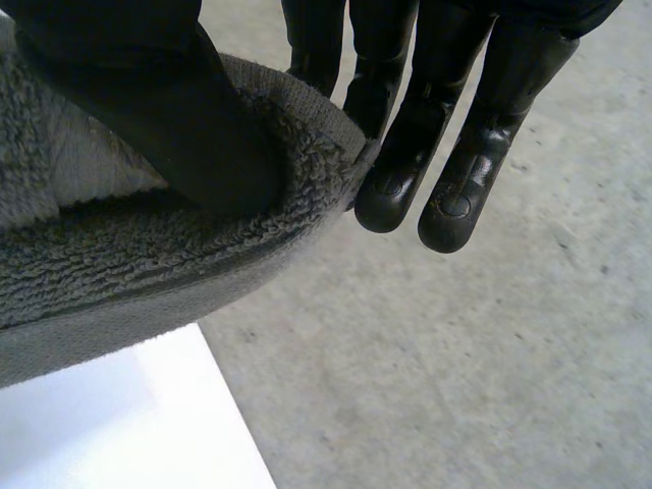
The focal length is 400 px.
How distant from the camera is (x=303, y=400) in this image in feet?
2.11

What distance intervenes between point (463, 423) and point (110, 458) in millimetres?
469

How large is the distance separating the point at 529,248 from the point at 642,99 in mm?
264

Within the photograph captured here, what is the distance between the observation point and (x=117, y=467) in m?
0.40

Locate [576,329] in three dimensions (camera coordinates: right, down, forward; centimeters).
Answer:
(36.5, 12.7, 57.3)

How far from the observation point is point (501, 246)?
597 mm

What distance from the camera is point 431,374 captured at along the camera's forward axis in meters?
0.61

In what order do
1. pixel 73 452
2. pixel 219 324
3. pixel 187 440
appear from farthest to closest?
pixel 219 324, pixel 187 440, pixel 73 452

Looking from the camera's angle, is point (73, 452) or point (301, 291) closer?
point (73, 452)

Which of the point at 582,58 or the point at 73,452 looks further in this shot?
the point at 582,58

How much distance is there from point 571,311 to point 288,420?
0.46 meters

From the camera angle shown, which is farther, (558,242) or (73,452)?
(558,242)

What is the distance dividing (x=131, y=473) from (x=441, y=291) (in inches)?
17.98

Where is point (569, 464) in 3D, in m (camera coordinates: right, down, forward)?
(0.352, 0.318, 0.566)

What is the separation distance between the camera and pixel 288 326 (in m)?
0.65

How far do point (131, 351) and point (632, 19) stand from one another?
0.83 metres

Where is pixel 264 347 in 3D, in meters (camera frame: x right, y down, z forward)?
(-0.095, 0.175, 0.657)

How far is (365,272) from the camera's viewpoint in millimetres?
633

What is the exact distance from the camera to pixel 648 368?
0.55 m

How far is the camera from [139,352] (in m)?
0.51

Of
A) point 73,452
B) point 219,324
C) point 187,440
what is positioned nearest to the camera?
point 73,452

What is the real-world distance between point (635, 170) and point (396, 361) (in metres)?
0.44

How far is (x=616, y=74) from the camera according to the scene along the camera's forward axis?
22.75 inches
